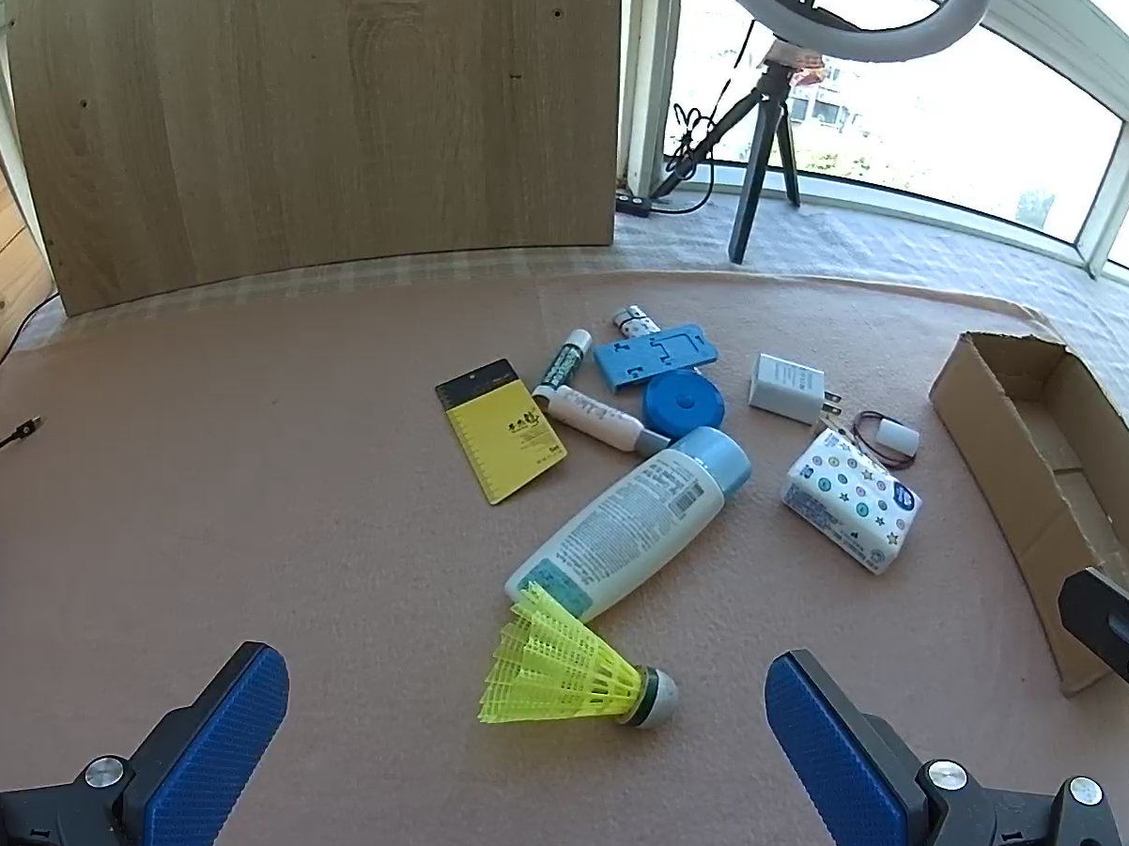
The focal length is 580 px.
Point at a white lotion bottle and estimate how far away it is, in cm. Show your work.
Position in the image: (642, 521)
Endpoints: (602, 494), (661, 566)
Apparent span = √((661 − 602)² + (566 − 494)²) = 93 px
Real span ≈ 4.5 cm
Distance = focal length × real span ÷ apparent span = 580 × 4.5 ÷ 93 = 28.1 cm
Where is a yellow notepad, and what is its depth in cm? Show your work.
Position in the image: (502, 428)
Endpoints: (463, 446), (539, 409)
Apparent span = √((539 − 463)² + (446 − 409)²) = 85 px
Real span ≈ 4.9 cm
Distance = focal length × real span ÷ apparent span = 580 × 4.9 ÷ 85 = 33.4 cm
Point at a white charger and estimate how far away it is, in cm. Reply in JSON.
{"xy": [783, 386], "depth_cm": 33.9}
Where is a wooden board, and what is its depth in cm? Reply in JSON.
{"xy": [287, 51], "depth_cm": 33.3}
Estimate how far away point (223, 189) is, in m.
0.400
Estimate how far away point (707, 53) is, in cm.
46.1
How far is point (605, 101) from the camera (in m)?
0.394
